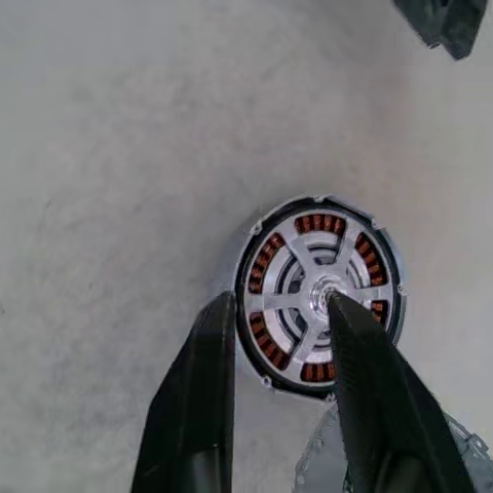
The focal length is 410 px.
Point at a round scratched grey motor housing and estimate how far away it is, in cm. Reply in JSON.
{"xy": [315, 247], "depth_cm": 17.4}
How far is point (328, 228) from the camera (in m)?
0.176
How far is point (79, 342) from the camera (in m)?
0.156
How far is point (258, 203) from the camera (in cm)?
19.3
